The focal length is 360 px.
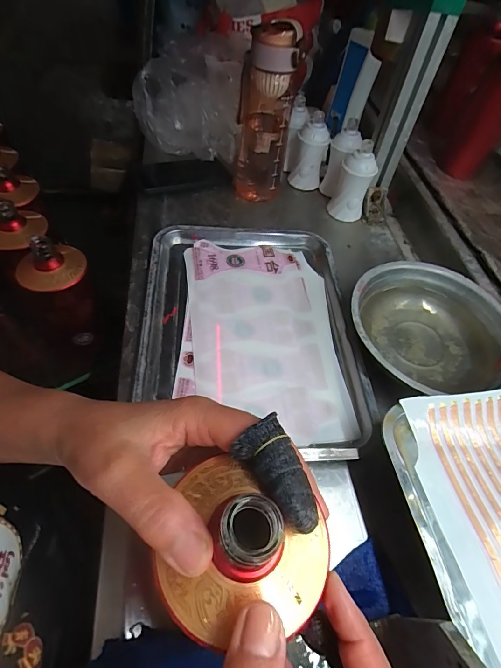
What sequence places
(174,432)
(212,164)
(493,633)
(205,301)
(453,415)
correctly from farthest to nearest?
(212,164), (205,301), (453,415), (493,633), (174,432)

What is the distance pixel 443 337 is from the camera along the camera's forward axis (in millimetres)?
473

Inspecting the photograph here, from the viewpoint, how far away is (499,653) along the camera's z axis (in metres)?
0.254

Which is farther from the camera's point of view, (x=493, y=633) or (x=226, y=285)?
(x=226, y=285)

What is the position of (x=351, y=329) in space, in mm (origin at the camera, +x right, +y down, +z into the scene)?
(127, -6, 453)

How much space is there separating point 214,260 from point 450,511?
398mm

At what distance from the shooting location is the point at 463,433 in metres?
0.345

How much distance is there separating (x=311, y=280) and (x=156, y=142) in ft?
1.431

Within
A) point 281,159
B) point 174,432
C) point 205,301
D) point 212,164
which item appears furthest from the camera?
point 212,164

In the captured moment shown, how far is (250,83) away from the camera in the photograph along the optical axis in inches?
20.06

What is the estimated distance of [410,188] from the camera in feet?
2.148

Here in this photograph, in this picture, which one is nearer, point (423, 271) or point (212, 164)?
point (423, 271)

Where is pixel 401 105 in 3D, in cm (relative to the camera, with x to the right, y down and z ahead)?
(21.5, -32.4, 51.4)

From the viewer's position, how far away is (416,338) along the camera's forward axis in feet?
1.540

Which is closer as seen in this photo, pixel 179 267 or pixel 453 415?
pixel 453 415

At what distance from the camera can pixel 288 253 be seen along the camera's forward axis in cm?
55.0

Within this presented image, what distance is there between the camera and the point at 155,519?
152 mm

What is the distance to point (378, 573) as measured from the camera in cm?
31.9

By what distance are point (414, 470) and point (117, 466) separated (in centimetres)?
26.6

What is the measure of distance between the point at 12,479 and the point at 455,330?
0.527 metres

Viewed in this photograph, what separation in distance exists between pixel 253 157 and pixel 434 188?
0.322 meters

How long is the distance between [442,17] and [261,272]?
1.227ft

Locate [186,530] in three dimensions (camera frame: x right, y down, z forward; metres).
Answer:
(-0.027, 0.083, 0.153)
